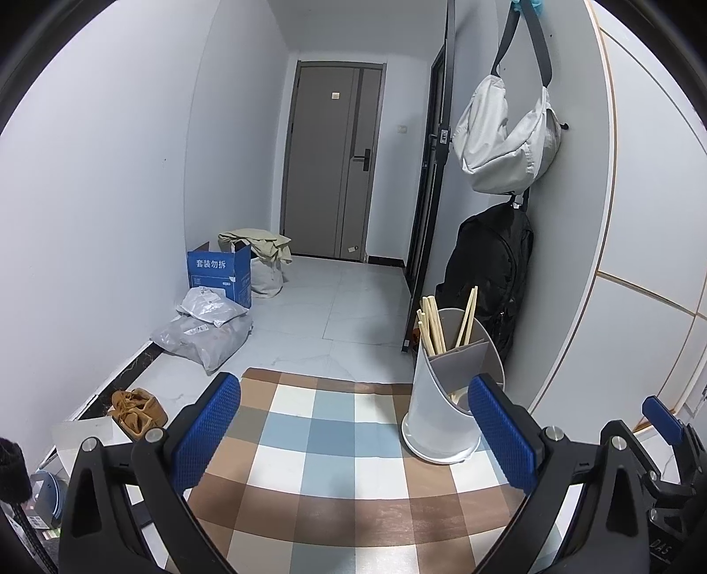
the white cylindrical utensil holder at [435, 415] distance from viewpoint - 272 millimetres.
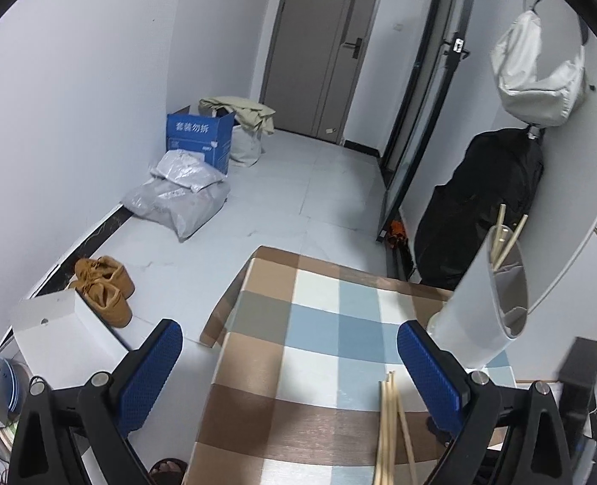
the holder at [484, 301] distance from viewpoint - 220 millimetres.
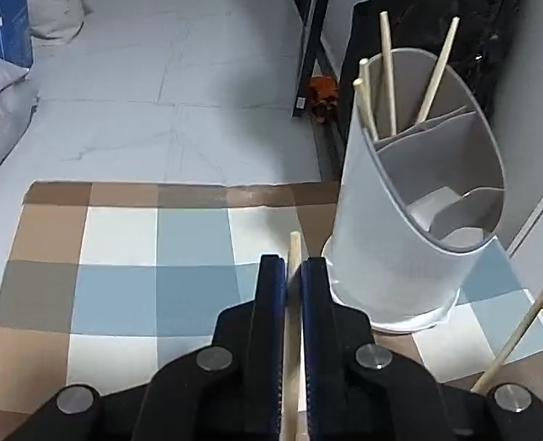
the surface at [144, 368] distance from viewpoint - 281 millimetres.
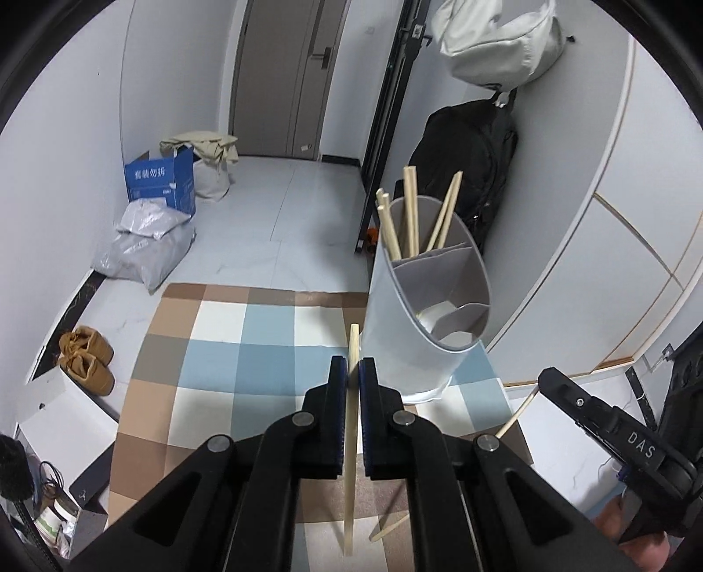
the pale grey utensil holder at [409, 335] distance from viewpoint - 197 millimetres.
